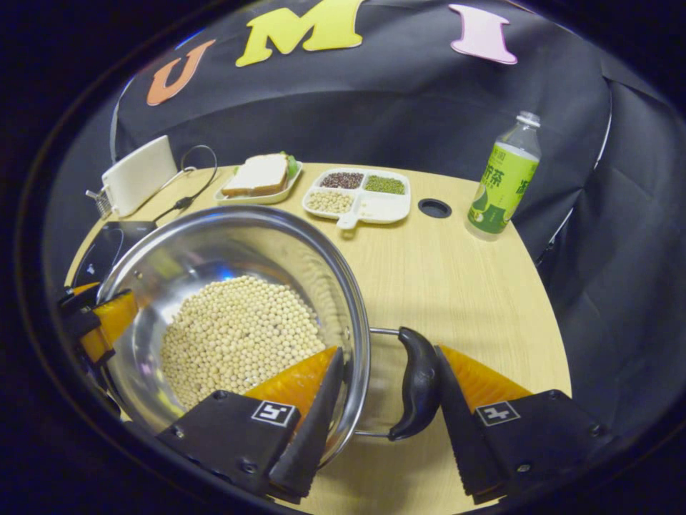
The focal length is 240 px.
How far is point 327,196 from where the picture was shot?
33.4cm

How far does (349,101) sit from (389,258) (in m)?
0.461

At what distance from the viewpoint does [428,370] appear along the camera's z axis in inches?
3.91

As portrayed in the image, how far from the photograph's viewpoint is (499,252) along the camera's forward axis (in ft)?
0.835

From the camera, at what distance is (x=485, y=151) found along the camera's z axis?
1.494ft

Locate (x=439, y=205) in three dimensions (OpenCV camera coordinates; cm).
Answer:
(15.1, -9.6, 33.4)

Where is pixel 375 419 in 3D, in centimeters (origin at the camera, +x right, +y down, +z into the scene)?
(1.8, 14.1, 13.4)

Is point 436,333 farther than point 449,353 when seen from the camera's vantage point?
Yes

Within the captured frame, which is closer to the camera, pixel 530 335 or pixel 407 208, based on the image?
pixel 530 335

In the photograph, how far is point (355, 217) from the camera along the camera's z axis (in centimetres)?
28.5

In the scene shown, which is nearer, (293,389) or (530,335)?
(293,389)

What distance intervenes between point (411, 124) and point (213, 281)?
543mm

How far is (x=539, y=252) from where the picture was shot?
1.978ft

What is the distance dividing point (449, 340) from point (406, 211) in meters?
0.201

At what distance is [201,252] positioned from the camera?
0.213 m

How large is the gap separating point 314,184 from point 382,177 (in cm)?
12.0

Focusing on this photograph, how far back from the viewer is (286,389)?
8.7cm

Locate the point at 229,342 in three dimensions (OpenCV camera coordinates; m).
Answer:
(-0.104, 0.082, 0.173)

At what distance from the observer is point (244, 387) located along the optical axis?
0.144 metres

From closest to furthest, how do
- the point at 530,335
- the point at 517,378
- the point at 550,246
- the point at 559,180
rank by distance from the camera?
the point at 517,378 < the point at 530,335 < the point at 559,180 < the point at 550,246

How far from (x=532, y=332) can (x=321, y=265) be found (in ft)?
0.740

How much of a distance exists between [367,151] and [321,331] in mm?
521

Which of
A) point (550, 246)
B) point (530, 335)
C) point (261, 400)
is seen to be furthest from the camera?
point (550, 246)
